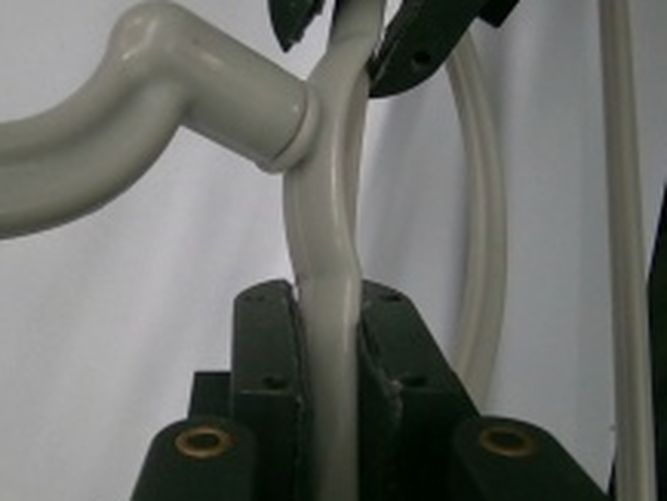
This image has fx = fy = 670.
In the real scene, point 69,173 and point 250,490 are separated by 35 mm, point to point.
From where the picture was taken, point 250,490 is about 63 mm away.
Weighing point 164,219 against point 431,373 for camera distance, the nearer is point 431,373.
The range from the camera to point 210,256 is 195 mm.
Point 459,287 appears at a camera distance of 200 mm.
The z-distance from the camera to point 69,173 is 60 mm.
